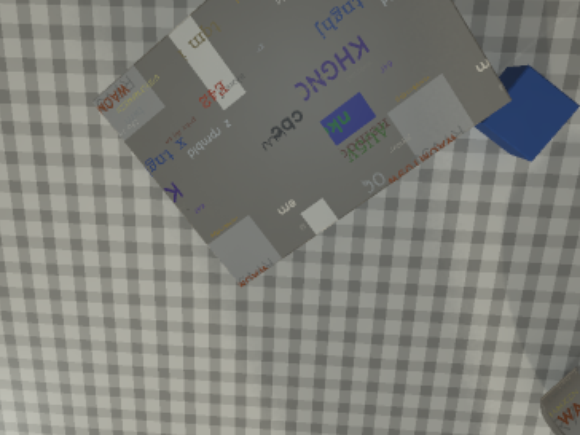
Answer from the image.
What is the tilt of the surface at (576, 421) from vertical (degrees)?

17

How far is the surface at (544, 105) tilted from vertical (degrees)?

90

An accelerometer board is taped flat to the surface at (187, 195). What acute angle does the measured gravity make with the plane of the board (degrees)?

90

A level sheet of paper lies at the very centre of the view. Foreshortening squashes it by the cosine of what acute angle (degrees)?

14

